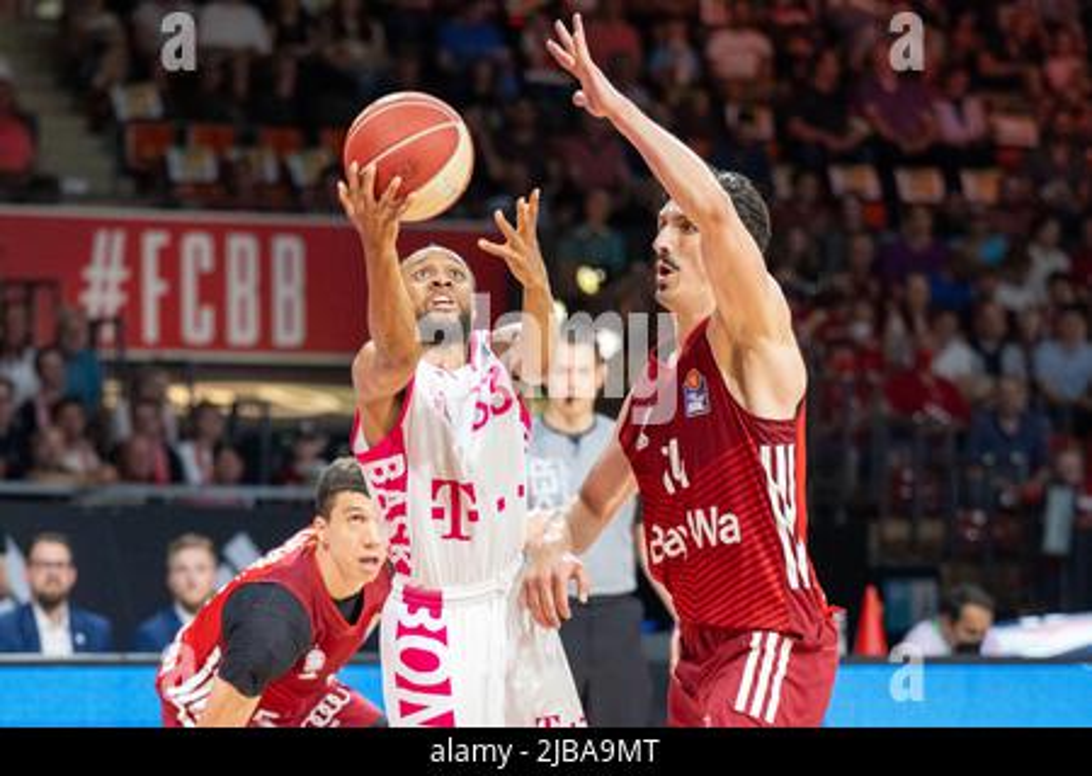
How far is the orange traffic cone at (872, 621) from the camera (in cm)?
1174.6
